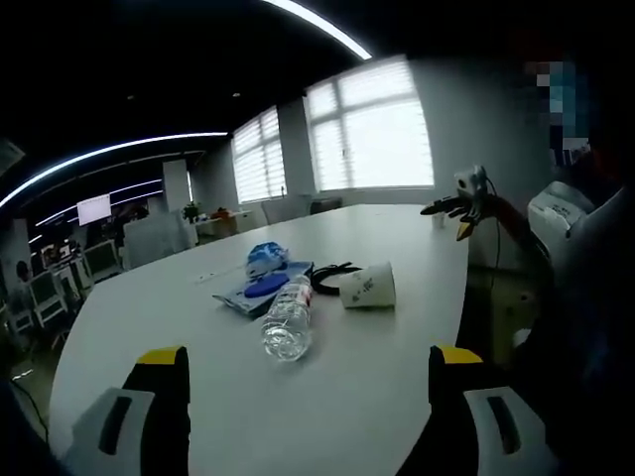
Q: Please report the distance between the lens and the point at (x=342, y=405).
A: 17.0 centimeters.
Q: At what distance from the camera does the point at (x=358, y=293) appear?
A: 30.7 centimeters.
Q: how far is the point at (x=251, y=327) from the point at (x=358, y=293) in real life
A: 18.1 centimeters.
Q: Is the point at (x=369, y=359) nearer the camera than the point at (x=251, y=327), or is it the reverse?
A: The point at (x=369, y=359).
Q: i need the depth for the point at (x=355, y=338)
A: 26.8 centimeters.
